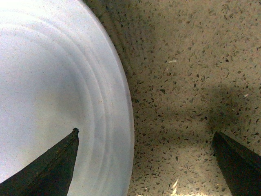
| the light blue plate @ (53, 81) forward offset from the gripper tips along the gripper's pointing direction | 1.2 in. |
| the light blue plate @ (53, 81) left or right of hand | Left. |
